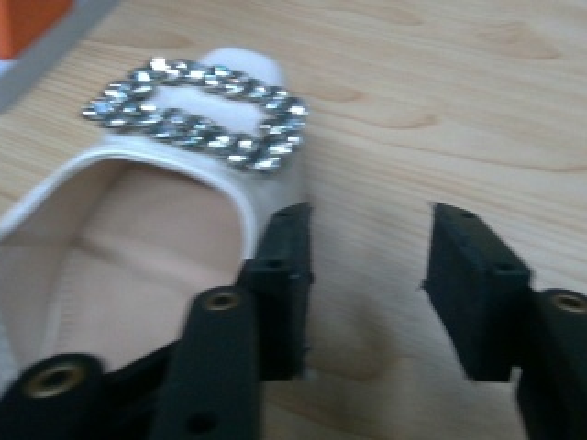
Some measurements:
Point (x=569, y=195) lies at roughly 5.7 in from the camera.
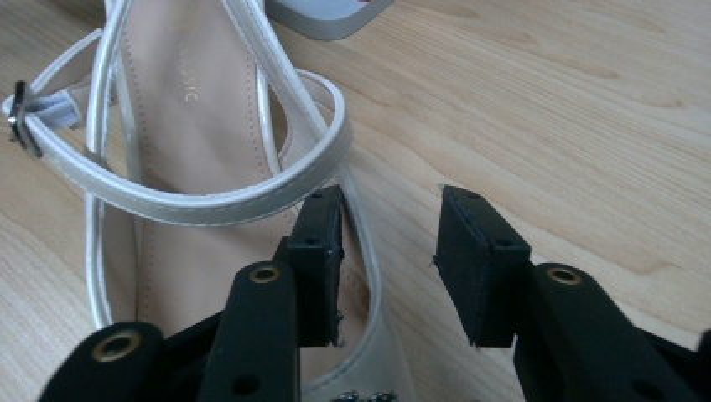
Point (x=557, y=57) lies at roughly 7.9 in from the camera.
